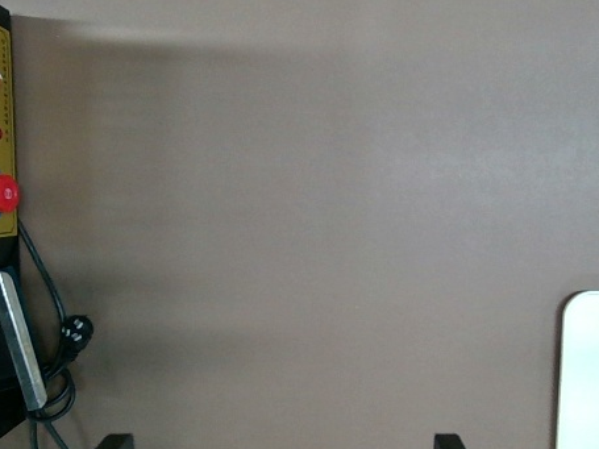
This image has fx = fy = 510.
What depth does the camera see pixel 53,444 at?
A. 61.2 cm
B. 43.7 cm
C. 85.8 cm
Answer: A
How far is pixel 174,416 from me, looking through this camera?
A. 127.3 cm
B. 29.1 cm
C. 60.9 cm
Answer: C
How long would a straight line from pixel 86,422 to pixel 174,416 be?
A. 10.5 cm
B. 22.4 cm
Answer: A
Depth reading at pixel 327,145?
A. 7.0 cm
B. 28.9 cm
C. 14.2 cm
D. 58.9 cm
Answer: D
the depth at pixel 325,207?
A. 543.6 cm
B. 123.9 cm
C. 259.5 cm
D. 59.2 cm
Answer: D
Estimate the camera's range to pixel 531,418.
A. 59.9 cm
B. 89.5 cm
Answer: A
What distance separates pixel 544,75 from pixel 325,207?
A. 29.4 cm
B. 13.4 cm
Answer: A
